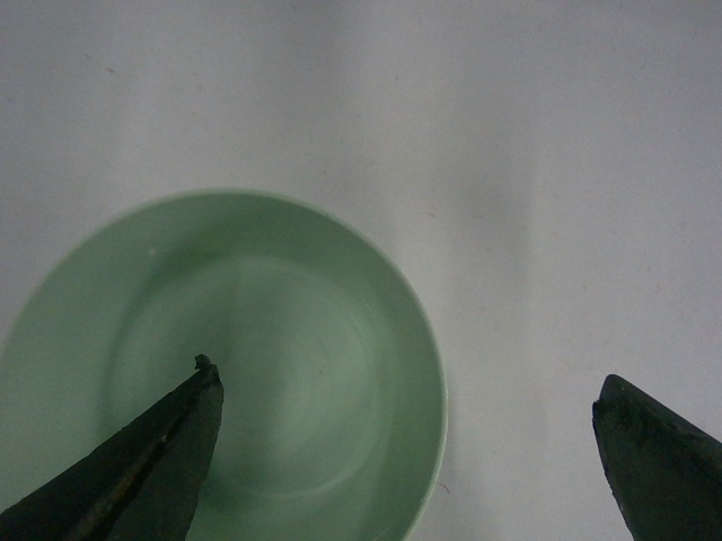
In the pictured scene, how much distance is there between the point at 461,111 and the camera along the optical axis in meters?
0.18

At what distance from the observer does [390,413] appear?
5.72 inches

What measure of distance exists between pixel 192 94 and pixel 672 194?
0.638ft

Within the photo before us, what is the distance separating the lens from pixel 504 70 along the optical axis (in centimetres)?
18.3

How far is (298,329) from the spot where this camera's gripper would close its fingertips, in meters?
0.07

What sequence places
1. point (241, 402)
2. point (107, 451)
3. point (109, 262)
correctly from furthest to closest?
1. point (241, 402)
2. point (109, 262)
3. point (107, 451)

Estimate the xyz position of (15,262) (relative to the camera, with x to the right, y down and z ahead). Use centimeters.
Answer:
(-12.5, -0.6, 15.6)

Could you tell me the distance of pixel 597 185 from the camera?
0.18 m

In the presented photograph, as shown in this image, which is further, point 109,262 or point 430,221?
point 430,221

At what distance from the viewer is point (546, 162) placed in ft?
0.59

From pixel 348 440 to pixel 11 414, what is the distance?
9.6 centimetres

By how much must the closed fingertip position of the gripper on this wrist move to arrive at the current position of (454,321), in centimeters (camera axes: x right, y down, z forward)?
(2.1, -0.7, 6.4)

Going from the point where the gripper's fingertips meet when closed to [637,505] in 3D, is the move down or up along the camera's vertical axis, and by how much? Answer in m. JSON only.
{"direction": "down", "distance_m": 0.021}

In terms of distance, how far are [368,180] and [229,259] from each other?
0.06 meters

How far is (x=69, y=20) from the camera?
17.1 centimetres

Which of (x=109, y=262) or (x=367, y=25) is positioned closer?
(x=109, y=262)

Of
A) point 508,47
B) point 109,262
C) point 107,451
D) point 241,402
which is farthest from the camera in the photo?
point 508,47

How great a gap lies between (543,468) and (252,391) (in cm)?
10.7

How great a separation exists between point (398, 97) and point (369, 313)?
8.8 cm

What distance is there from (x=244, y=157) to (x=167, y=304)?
61 mm

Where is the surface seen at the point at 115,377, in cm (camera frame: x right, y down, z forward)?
(-8.6, 3.3, 14.9)

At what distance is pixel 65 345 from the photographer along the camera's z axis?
13.0 cm

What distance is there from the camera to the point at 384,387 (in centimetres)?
15.0

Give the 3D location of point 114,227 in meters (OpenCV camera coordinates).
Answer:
(-0.067, -0.013, 0.116)

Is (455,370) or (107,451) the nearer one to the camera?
(107,451)

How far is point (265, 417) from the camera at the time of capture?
15.5 cm

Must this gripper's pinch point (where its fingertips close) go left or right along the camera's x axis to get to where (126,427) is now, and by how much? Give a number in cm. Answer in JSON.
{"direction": "left", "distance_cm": 5.1}
